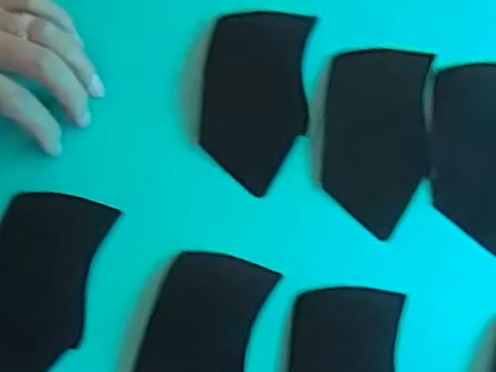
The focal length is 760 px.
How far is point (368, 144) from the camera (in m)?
0.494
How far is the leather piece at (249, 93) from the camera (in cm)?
49.7
